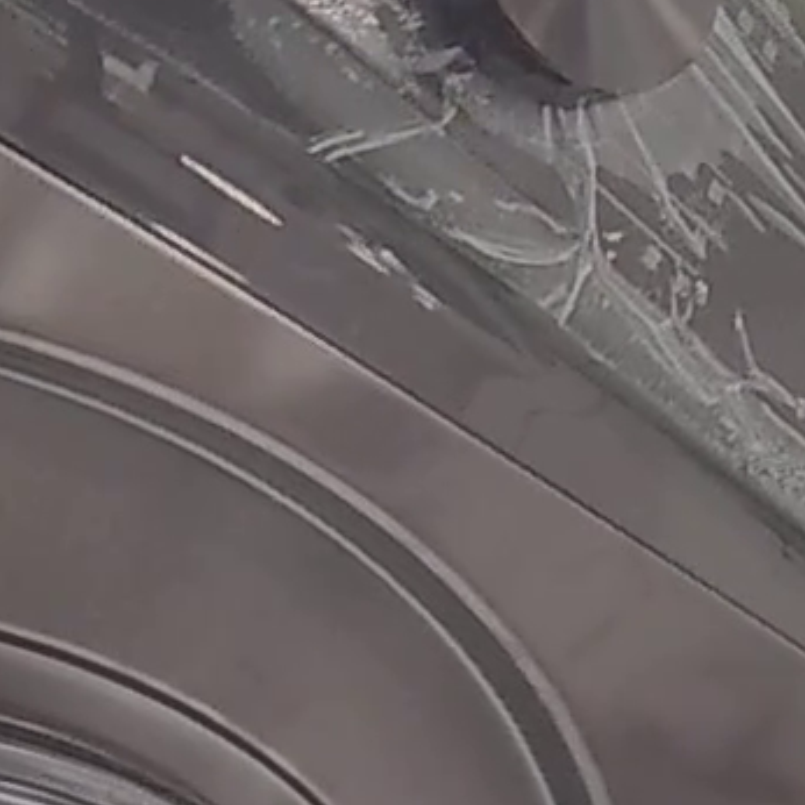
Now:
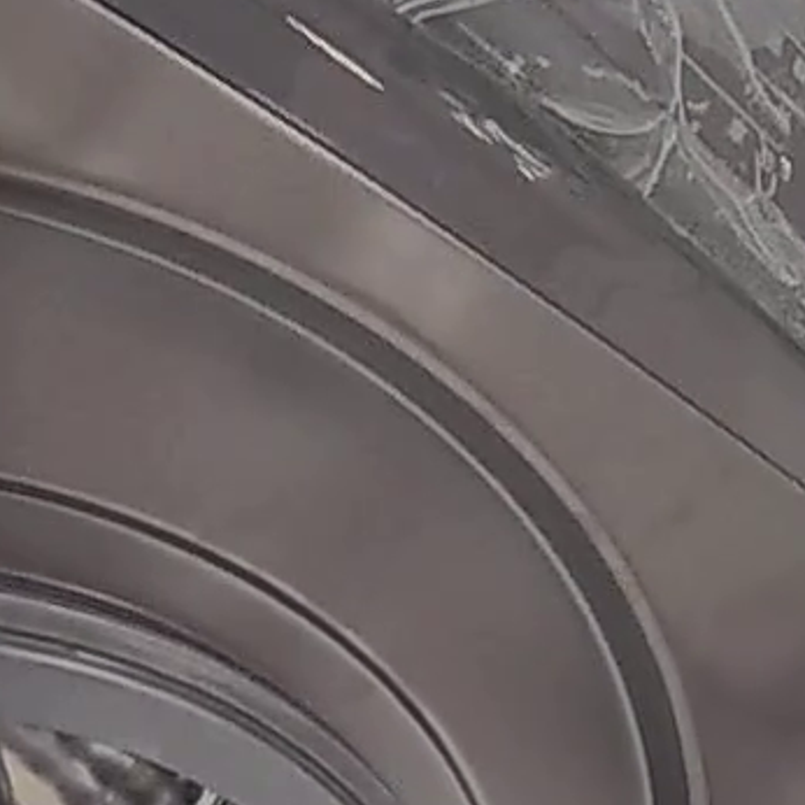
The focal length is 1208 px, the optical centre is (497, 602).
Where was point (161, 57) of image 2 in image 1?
[75, 201]
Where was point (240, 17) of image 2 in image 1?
[146, 161]
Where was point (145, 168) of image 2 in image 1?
[60, 310]
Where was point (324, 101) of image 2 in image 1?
[238, 240]
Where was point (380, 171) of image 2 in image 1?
[294, 307]
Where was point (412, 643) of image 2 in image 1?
[335, 761]
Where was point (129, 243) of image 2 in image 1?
[45, 382]
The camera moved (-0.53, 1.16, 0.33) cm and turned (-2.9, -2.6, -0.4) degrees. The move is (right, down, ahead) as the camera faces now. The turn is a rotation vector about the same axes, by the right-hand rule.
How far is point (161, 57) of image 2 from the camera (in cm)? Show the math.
Match in image 1: (75, 201)
Lens distortion: too large to triangulate
Estimated depth: about 16.6 cm
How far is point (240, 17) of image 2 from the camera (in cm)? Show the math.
Match in image 1: (146, 161)
Lens distortion: too large to triangulate
Estimated depth: about 16.8 cm
